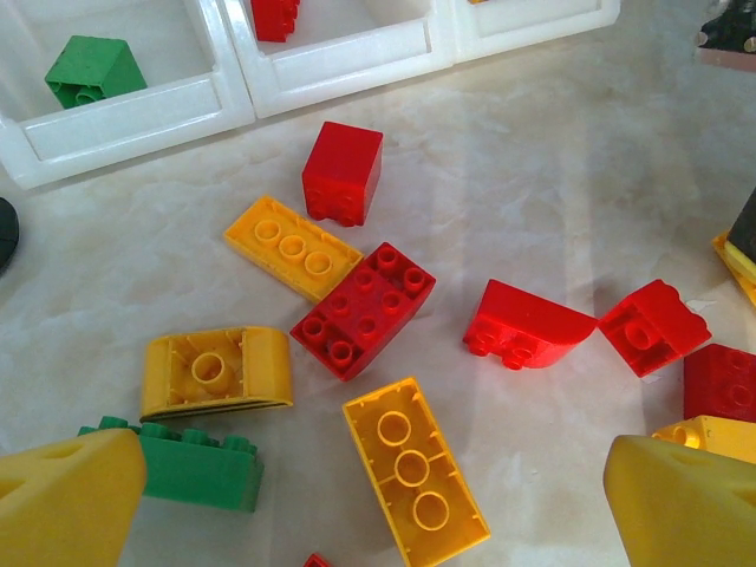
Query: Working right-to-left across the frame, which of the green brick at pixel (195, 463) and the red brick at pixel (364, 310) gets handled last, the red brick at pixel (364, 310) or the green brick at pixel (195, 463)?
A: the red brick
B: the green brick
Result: B
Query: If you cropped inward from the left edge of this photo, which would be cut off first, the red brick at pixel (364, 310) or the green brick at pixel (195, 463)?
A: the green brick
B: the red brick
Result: A
